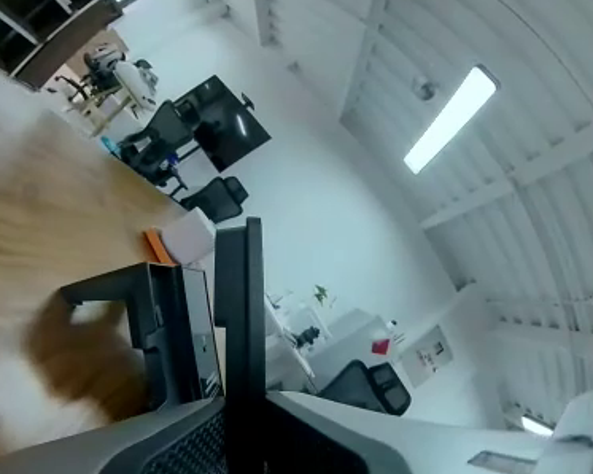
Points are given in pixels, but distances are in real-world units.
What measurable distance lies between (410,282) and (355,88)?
2097 mm

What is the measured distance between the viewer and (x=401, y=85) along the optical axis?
6.717 ft

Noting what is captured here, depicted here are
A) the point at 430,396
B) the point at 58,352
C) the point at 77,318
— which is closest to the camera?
the point at 58,352

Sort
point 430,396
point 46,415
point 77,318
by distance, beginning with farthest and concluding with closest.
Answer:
1. point 430,396
2. point 77,318
3. point 46,415

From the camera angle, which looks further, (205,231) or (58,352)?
(205,231)

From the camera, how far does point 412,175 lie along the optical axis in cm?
259.4

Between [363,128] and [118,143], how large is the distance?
113.29 inches

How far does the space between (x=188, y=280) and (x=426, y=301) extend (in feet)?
9.224

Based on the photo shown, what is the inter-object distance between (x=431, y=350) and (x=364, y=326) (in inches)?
39.39

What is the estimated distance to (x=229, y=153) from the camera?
2.347 metres

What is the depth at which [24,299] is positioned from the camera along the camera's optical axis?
91 millimetres

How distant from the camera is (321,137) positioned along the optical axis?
9.185ft

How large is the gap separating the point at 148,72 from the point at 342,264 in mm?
2754

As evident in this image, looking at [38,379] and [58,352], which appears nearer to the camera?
[38,379]

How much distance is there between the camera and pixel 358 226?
2.580 meters

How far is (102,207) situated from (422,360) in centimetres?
280.8

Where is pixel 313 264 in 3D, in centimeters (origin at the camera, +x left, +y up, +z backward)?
(-17.9, -27.7, -243.8)

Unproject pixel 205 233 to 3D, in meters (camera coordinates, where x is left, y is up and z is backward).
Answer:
(0.153, 0.009, -0.390)

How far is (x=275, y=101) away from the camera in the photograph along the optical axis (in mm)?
2865

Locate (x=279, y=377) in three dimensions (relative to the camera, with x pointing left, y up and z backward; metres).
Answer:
(0.100, -1.126, -1.745)

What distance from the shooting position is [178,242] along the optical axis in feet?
1.238

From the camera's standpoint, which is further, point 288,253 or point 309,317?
point 288,253

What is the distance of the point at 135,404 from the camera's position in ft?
0.443
